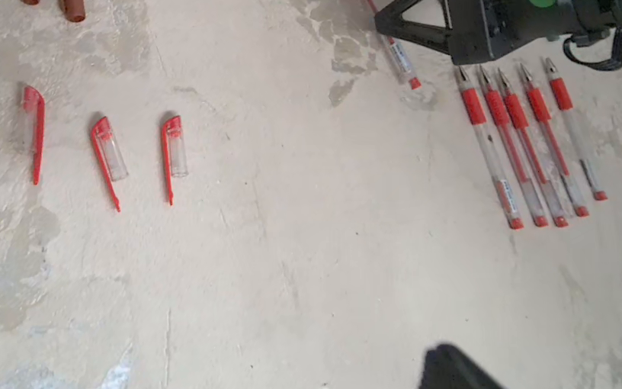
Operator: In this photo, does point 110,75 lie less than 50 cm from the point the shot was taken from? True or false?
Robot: true
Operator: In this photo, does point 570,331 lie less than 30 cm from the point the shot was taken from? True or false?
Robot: false
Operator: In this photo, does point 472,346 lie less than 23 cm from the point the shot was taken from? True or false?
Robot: false
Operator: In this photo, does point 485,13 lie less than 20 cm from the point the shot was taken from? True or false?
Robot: false
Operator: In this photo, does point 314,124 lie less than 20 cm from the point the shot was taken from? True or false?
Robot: false
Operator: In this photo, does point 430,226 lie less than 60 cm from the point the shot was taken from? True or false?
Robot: true
